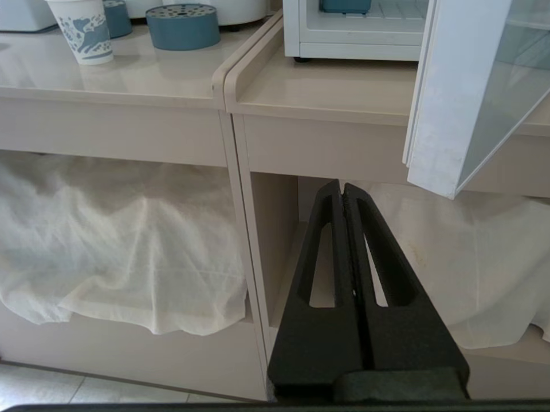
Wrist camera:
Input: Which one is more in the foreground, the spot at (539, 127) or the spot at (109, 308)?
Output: the spot at (539, 127)
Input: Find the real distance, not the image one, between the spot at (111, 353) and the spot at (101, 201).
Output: 44.4 centimetres
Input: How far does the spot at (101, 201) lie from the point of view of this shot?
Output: 82.6 centimetres
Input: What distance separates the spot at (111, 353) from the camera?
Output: 101.9 centimetres
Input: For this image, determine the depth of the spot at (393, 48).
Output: 52.4 centimetres
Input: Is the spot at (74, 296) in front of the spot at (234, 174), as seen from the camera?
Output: no
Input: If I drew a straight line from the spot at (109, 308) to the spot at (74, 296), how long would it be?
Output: 8.8 centimetres
